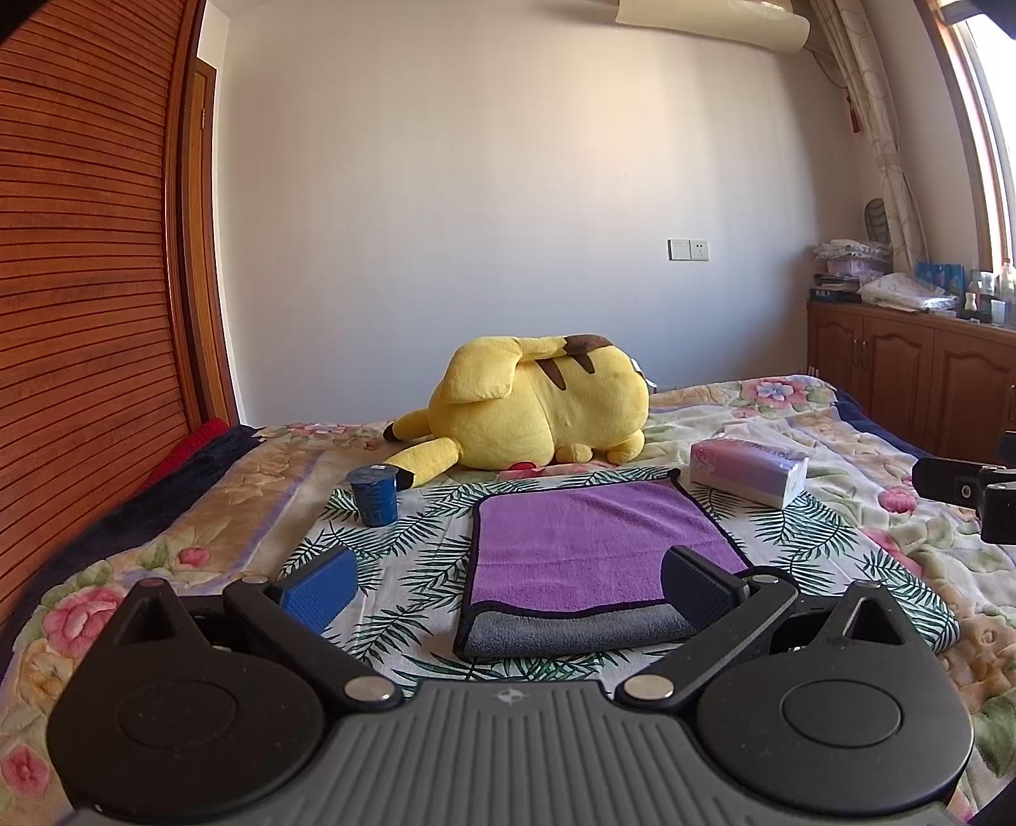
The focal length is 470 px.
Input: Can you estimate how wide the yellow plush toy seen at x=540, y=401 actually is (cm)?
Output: That'd be about 21.2 centimeters.
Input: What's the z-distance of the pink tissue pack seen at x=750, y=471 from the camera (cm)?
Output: 54.8 centimeters, roughly.
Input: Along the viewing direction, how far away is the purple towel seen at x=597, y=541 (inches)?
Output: Around 19.6 inches.
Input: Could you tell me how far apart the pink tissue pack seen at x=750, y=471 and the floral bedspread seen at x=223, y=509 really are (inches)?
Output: About 28.9 inches.
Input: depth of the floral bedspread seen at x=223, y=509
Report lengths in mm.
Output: Maybe 601 millimeters.
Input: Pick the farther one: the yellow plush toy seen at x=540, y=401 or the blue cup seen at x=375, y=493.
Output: That would be the yellow plush toy.
